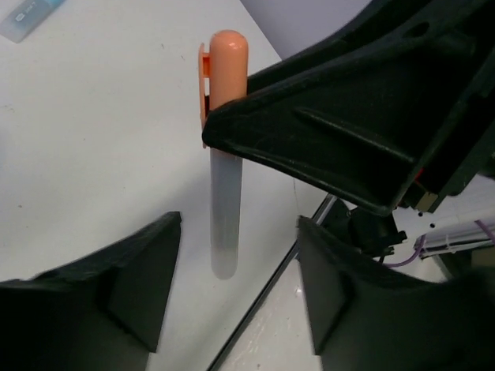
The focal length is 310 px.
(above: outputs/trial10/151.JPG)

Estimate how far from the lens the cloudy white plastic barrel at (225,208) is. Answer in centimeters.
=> 13.9 cm.
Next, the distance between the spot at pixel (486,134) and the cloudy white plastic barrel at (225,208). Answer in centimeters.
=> 10.3 cm.
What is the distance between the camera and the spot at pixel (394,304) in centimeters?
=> 4.5 cm.
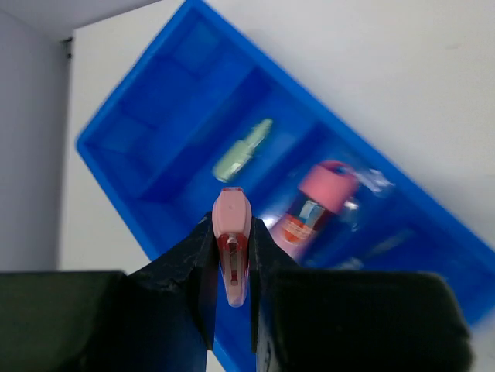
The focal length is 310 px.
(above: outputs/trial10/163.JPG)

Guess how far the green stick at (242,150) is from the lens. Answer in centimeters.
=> 32.6 cm.
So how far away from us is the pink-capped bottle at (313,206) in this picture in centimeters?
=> 26.8 cm.
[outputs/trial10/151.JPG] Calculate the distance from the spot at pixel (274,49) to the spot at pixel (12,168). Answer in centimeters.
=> 61.7 cm.
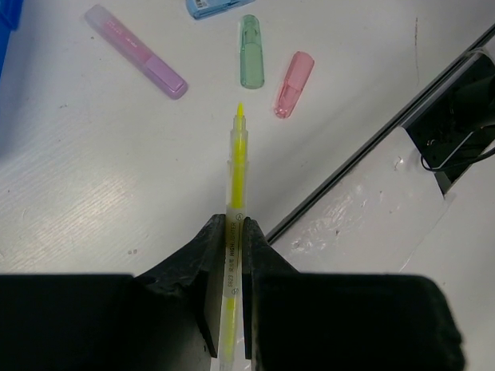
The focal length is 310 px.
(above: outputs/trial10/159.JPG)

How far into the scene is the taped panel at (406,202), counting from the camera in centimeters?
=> 41.8 cm.
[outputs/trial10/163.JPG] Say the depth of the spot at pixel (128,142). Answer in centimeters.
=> 37.1 cm.
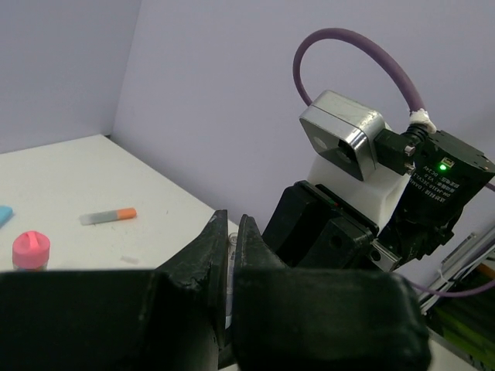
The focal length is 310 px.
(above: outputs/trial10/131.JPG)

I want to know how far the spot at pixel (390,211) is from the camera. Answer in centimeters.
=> 17.2 cm.
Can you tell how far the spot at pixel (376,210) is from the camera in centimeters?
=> 16.9 cm.
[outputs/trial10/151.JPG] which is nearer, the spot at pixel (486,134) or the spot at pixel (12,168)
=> The spot at pixel (486,134).
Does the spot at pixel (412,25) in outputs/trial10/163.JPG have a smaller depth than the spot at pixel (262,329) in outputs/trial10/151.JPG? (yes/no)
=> Yes.
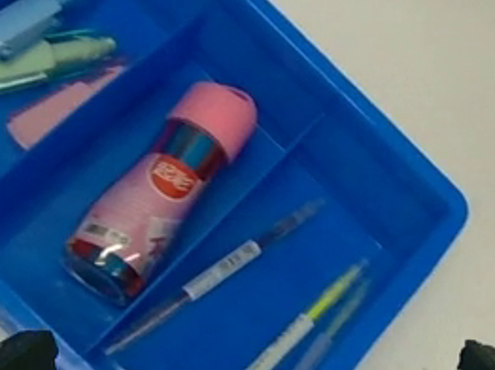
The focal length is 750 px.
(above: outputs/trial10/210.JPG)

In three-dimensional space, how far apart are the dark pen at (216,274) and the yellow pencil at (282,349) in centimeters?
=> 5.4 cm.
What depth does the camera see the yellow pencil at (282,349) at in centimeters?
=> 39.3 cm.
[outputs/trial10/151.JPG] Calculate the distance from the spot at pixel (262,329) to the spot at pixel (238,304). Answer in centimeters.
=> 5.0 cm.
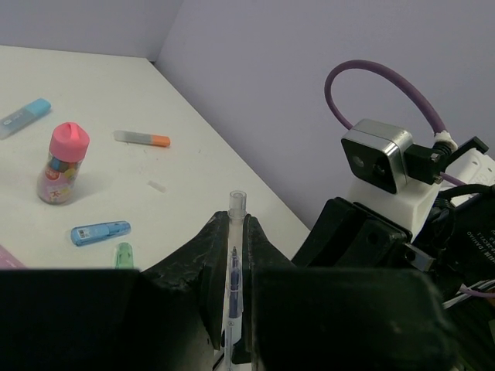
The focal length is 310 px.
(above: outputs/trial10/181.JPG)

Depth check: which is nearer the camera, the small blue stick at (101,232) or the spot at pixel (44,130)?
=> The small blue stick at (101,232).
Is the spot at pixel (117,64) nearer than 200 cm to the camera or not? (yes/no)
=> Yes.
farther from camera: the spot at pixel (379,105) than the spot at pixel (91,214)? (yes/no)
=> Yes.
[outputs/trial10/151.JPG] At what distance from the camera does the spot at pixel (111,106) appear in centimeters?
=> 41.8 cm.
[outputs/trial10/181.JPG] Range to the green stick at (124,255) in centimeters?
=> 44.1 cm.
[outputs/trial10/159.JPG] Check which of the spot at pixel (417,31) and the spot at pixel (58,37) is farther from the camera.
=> The spot at pixel (417,31).
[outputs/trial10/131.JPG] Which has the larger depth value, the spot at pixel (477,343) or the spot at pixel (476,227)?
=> The spot at pixel (477,343).
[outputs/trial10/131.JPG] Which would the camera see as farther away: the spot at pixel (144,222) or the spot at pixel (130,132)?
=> The spot at pixel (130,132).
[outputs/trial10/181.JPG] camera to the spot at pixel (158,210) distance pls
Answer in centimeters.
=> 54.3 cm.
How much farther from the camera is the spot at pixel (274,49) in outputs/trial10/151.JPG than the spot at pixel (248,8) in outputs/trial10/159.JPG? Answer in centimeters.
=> 38.4 cm.
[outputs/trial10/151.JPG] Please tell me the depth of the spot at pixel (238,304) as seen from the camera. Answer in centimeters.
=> 43.2 cm.
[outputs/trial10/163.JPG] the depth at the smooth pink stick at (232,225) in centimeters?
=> 11.2 cm.
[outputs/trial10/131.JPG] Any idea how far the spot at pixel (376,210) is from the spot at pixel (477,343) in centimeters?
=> 282.3 cm.
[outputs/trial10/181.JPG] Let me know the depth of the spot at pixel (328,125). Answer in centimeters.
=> 73.1 cm.
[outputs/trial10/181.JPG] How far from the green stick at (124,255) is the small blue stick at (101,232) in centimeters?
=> 4.7 cm.
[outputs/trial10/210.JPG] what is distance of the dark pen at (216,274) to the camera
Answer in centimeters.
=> 39.7 cm.
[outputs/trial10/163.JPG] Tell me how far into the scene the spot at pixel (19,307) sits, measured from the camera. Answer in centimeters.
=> 3.2 cm.
